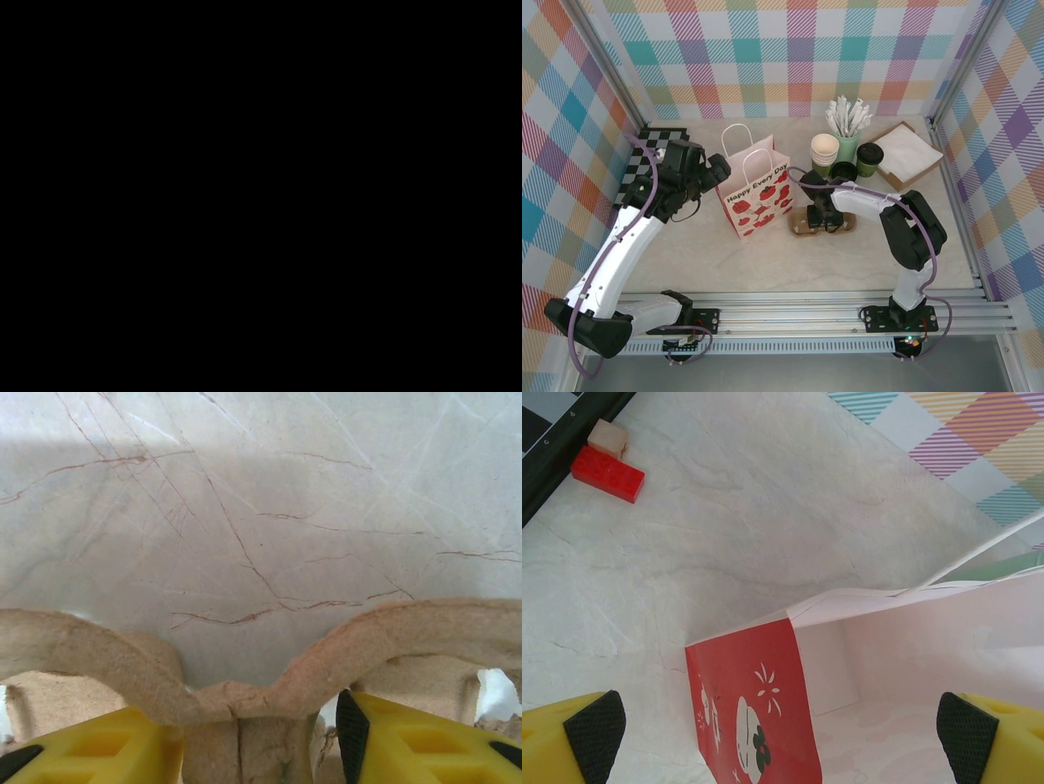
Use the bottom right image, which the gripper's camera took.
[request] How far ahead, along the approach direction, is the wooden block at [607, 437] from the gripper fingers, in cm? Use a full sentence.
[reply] Along the gripper's pointing direction, the wooden block at [607, 437] lies ahead of the fingertips by 29.7 cm.
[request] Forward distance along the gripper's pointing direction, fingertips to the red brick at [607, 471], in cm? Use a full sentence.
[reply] The along-axis distance from the fingertips to the red brick at [607, 471] works out to 28.4 cm.
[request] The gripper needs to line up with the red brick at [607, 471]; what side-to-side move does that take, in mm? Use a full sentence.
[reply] The left/right gap between the gripper fingers and the red brick at [607, 471] measures 178 mm to the left.
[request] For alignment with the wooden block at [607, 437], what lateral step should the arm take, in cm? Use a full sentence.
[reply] Lining my fingers up with the wooden block at [607, 437] takes a sideways move of 17.7 cm to the left.
